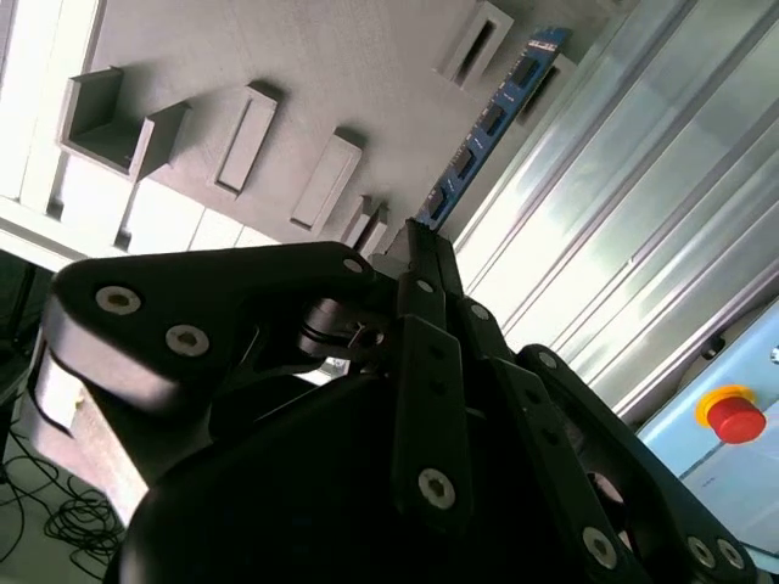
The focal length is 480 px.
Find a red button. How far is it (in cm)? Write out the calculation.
Position in the image: (737, 420)
Edge pixels: (723, 399), (750, 440)
Span in the image = √((750 - 723)² + (440 - 399)²) = 49 px
Actual span ≈ 2.9 cm
Depth = focal length × actual span / span in the image = 480 × 2.9 / 49 = 28.4 cm
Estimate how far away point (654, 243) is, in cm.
29.0
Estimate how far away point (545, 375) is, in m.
0.116
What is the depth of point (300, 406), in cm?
7.6
